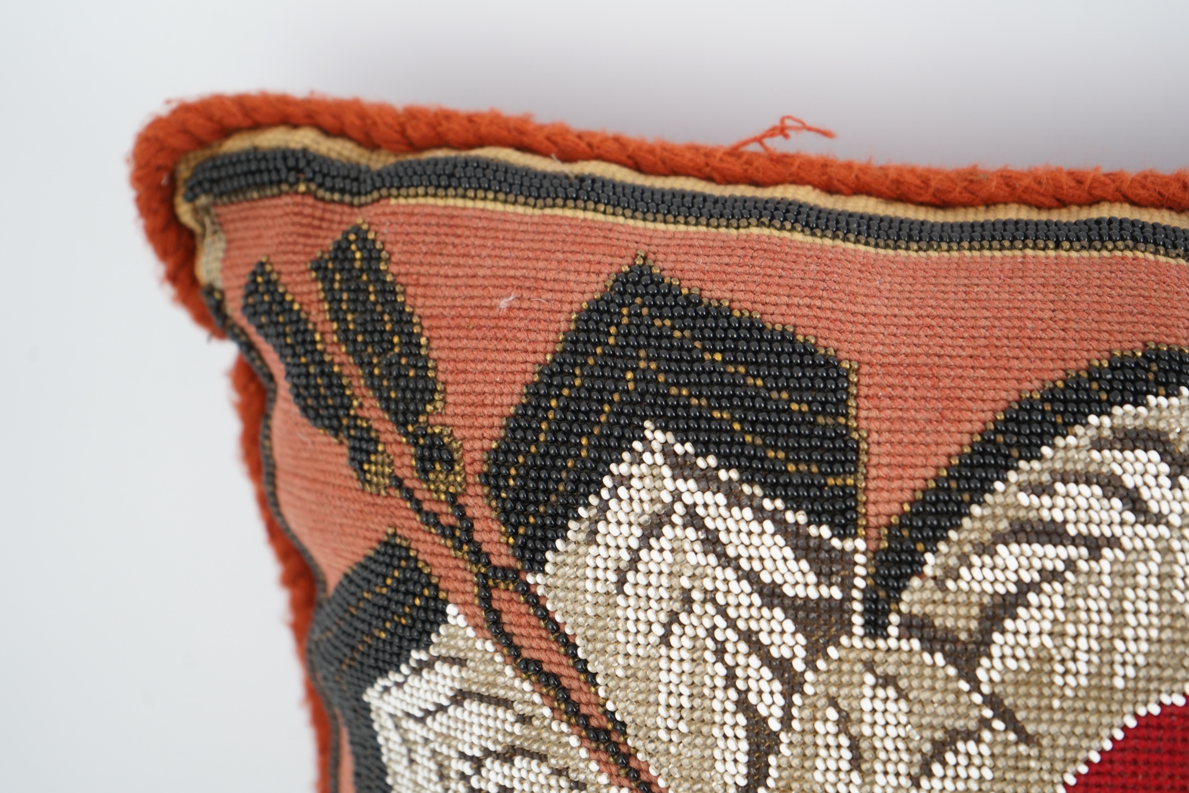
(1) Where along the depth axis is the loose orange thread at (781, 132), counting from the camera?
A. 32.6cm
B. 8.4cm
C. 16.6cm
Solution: C
